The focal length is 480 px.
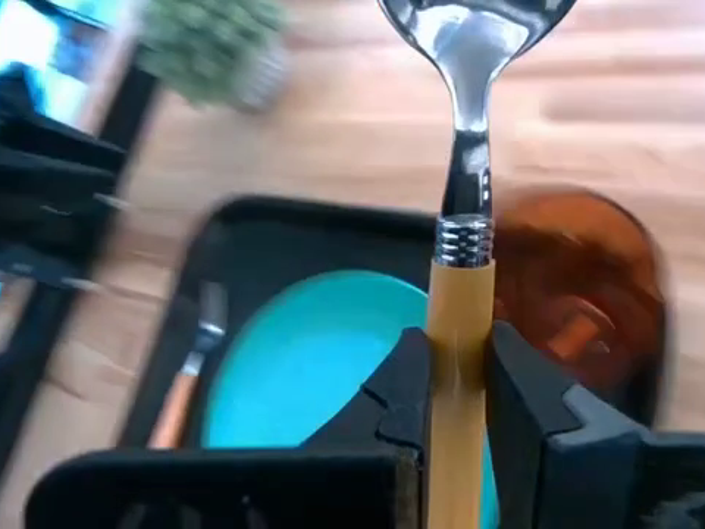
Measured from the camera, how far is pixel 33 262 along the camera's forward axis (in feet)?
1.969

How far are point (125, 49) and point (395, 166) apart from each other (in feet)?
1.716

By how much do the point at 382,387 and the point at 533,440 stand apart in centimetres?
2.4

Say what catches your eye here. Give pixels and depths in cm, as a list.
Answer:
- spoon [460,207]: 9.6 cm

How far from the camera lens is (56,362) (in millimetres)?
612

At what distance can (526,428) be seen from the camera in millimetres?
64

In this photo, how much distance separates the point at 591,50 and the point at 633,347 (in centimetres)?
25.3

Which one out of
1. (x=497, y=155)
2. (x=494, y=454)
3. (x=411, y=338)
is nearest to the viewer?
(x=494, y=454)

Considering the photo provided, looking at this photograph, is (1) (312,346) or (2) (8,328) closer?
(1) (312,346)

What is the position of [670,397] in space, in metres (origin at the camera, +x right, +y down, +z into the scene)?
(0.210, 0.088, 0.292)

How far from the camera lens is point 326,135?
50.5 cm

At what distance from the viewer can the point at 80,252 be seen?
623 millimetres

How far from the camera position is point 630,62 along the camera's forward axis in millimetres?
366

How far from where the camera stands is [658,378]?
0.966 ft

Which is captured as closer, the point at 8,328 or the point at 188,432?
the point at 188,432

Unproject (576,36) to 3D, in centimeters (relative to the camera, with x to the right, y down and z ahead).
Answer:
(19.5, -20.0, 39.6)

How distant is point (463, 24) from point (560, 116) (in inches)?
13.13

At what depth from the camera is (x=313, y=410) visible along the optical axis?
0.414m
